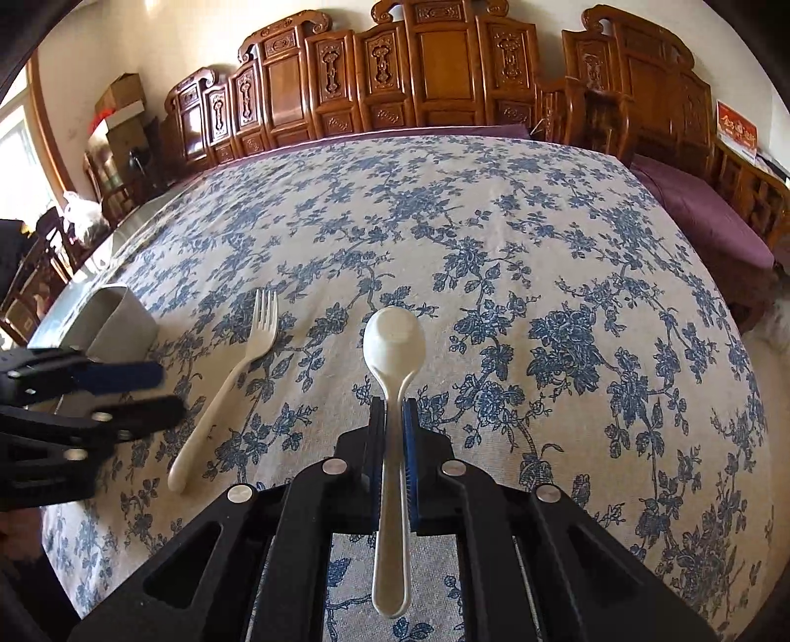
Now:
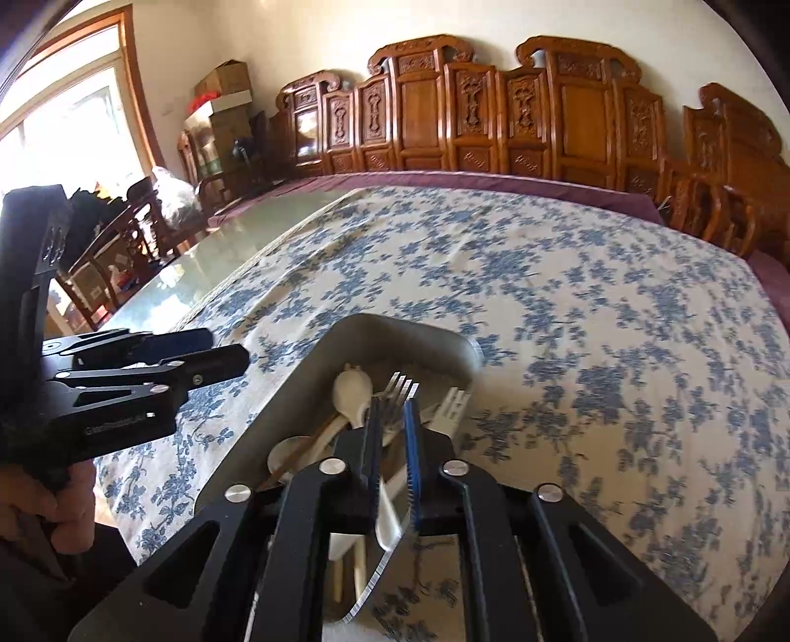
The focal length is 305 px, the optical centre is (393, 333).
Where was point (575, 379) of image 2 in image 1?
[231, 303]
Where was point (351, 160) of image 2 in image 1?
[231, 149]
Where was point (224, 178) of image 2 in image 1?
[124, 190]
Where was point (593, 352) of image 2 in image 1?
[264, 274]
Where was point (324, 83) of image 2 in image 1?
[202, 80]
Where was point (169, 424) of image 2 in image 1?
on the gripper
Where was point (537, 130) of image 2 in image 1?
[396, 81]
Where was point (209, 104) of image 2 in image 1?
[104, 122]
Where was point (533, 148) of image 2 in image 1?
[393, 100]
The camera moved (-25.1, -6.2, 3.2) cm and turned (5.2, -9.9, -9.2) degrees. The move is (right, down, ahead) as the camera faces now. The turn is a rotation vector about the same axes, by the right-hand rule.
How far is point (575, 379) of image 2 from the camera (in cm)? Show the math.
Match in image 1: (231, 303)
Lens distortion: too large to triangulate
Depth ~ 22.7 cm
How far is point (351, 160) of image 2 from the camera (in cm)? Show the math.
Match in image 1: (231, 149)
Lens distortion: too large to triangulate
Depth ~ 139.3 cm
